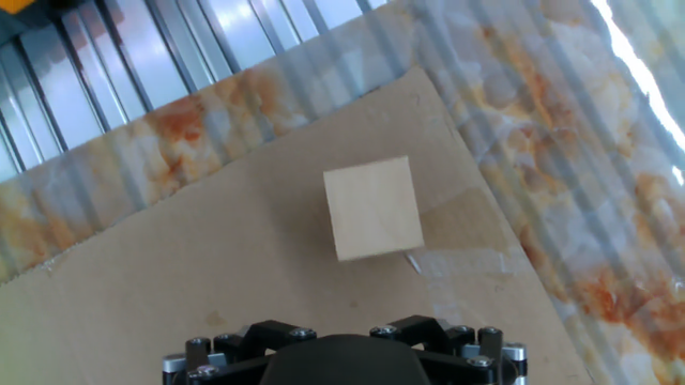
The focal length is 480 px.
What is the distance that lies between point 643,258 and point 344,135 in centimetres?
25.4

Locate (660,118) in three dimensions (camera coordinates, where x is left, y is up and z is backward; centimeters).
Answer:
(-25.0, 6.5, -38.6)

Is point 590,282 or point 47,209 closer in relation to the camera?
point 590,282

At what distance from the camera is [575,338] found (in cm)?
37.6

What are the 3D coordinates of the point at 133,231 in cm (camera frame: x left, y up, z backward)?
(17.4, -2.6, -39.4)

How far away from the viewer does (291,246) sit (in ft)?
1.264

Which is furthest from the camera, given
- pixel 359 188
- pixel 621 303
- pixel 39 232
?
pixel 39 232

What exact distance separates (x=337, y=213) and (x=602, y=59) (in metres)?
0.254

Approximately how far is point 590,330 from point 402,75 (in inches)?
9.82

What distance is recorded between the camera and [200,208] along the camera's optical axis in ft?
1.290

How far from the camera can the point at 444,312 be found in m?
0.376

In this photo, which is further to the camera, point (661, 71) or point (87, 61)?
point (87, 61)

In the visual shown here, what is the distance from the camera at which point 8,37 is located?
41.0 centimetres

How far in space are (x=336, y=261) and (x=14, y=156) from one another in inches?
11.37

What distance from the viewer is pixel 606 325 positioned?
1.233 ft

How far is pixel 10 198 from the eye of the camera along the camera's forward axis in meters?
0.406

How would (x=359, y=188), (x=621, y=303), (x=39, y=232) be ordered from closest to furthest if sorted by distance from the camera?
(x=359, y=188)
(x=621, y=303)
(x=39, y=232)

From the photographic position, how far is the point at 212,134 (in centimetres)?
40.2

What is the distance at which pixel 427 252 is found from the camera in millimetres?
380

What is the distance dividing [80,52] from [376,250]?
0.309 metres

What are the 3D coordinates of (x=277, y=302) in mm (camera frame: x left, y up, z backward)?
(55, -81, -382)

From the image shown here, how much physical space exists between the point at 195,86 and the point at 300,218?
0.475 ft
